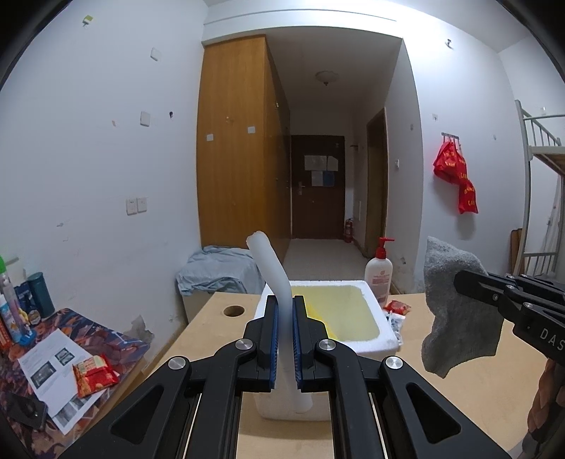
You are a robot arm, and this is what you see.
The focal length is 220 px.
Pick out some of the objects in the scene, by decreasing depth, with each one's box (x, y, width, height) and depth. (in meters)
1. white paper sheet: [311, 171, 12, 16], 4.033 m
2. white paper sheet: [304, 155, 23, 16], 3.977 m
3. white paper sheet: [327, 156, 12, 15], 3.926 m
4. wooden wardrobe: [196, 36, 95, 226], 1.627 m
5. red plastic bag: [433, 141, 27, 43], 1.246 m
6. white pump bottle: [364, 237, 30, 71], 0.523 m
7. red snack packet: [383, 300, 28, 16], 0.516 m
8. white foam box: [254, 281, 145, 140], 0.354 m

